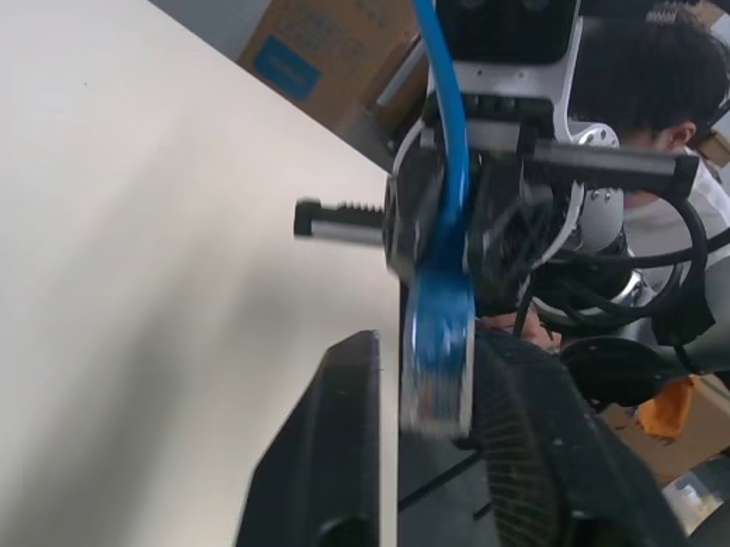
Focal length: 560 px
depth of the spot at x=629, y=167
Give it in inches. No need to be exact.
6 in
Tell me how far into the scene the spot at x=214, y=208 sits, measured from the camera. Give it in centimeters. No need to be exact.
36 cm
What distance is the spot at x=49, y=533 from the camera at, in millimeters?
168 mm
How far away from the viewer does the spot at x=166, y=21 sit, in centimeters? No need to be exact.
53 cm
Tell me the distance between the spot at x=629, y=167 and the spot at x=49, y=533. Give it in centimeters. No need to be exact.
20 cm
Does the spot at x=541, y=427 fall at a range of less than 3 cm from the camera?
No
